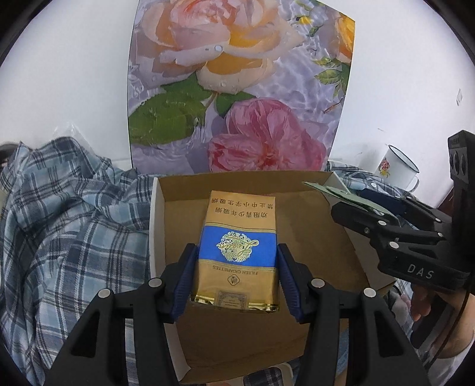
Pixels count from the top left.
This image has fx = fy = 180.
I want to know how far the gold-and-blue soft foil packet at pixel (236, 266) is from the camera.
10.3 cm.
Is the breadth of the gold-and-blue soft foil packet at pixel (236, 266) smaller than 3 cm?
Nope.
